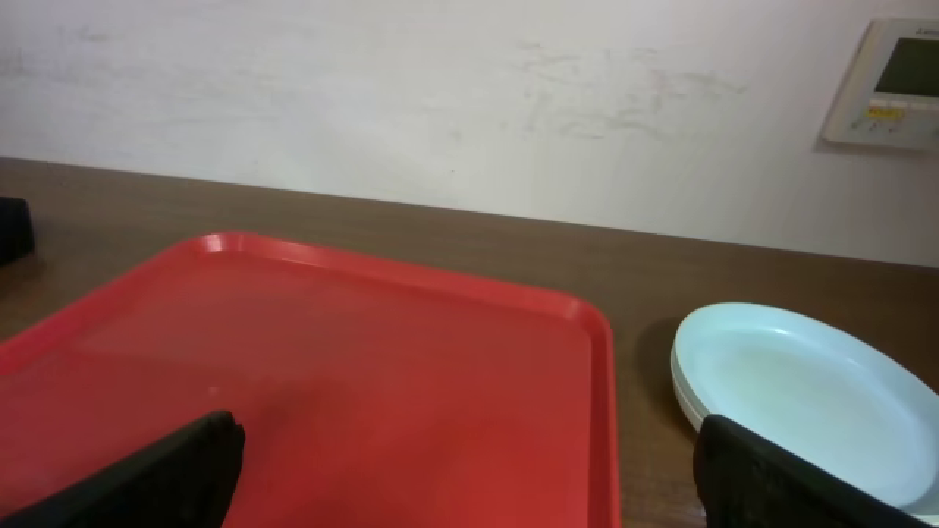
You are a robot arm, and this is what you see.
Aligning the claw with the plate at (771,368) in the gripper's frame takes 239 mm to the right and 160 mm down.
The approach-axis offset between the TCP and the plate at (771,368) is 234 mm.
